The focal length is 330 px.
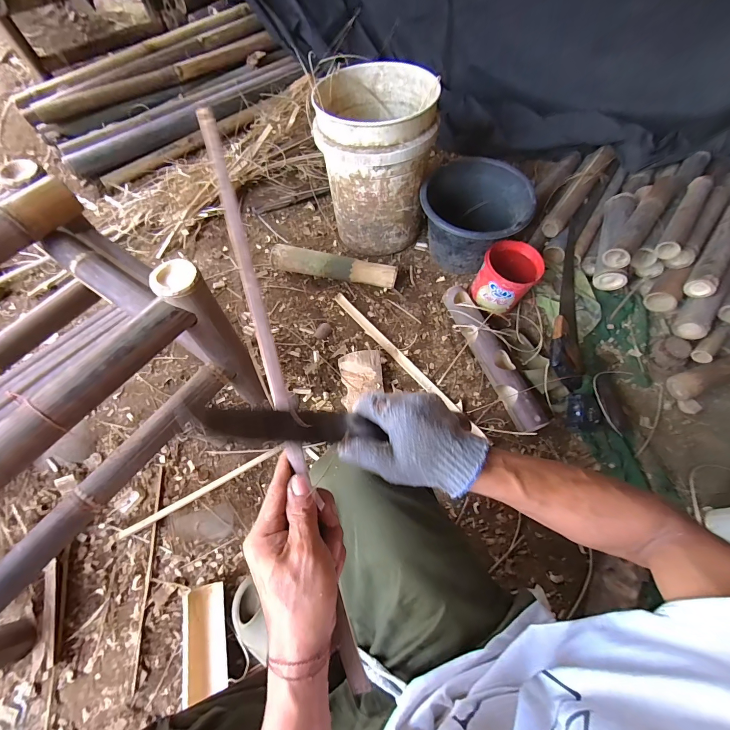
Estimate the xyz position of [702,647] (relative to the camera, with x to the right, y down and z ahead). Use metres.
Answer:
(0.232, 0.194, 0.226)

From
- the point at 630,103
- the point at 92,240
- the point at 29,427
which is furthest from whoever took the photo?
the point at 630,103

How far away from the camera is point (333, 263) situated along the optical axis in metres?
0.91

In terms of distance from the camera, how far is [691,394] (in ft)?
2.56

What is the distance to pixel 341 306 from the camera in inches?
36.64

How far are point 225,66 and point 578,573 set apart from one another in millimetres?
1891

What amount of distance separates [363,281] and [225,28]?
1173mm

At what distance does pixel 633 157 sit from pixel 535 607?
4.230ft

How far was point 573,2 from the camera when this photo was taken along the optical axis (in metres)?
1.01

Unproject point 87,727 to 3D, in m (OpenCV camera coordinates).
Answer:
(-0.468, 0.611, 0.552)

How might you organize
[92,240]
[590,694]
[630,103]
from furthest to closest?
[630,103], [92,240], [590,694]

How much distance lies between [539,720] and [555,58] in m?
1.66

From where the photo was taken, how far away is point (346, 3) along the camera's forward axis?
4.099 ft

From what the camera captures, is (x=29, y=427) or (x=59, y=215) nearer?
(x=29, y=427)

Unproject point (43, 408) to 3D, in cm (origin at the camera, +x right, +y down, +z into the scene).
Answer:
(-38.8, 5.3, 39.6)

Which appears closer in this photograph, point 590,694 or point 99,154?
point 590,694

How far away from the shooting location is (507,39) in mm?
1151

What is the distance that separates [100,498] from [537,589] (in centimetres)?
79.9

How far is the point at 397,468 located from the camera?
318 mm

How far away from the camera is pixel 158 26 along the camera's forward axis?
54.86 inches

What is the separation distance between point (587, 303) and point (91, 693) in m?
1.37

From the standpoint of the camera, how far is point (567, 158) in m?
1.08

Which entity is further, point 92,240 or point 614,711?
point 92,240
